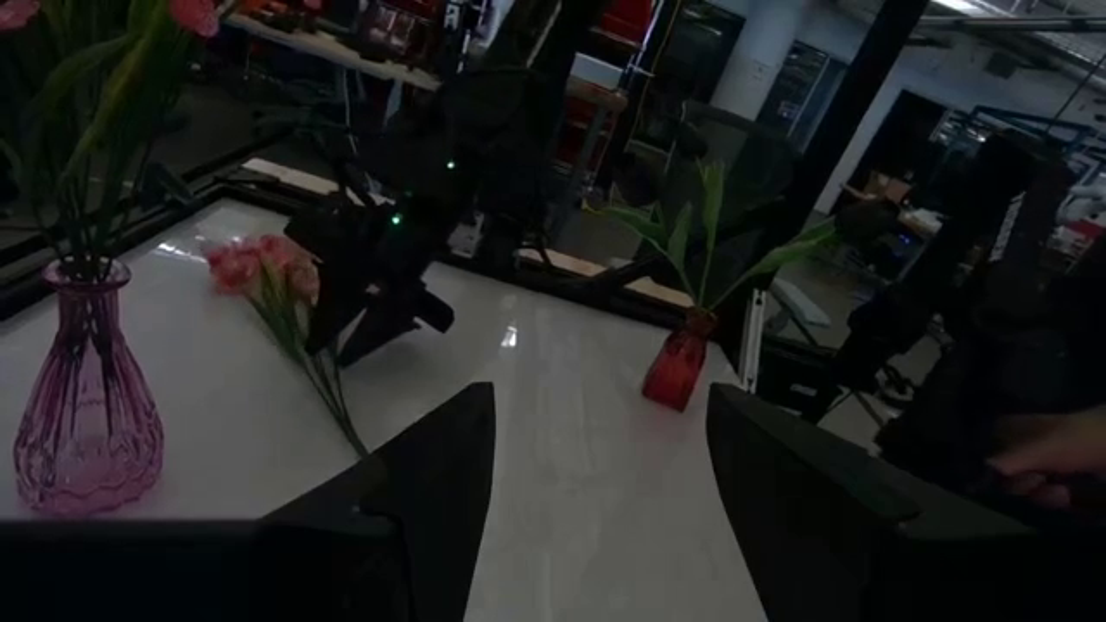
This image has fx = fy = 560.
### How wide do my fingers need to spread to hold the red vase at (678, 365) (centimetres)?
Roughly 4.7 centimetres.

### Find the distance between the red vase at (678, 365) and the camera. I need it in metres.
Roughly 0.619 metres.

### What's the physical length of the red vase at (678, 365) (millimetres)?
Roughly 116 millimetres.

